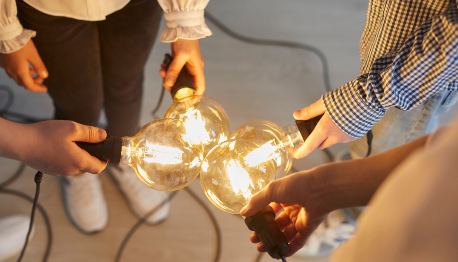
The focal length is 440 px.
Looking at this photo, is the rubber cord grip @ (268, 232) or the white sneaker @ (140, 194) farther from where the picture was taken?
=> The white sneaker
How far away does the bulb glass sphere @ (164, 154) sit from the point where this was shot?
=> 74.1 cm
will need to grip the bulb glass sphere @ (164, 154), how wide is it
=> 12.1 cm
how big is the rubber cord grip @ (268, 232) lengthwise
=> 8.0 cm
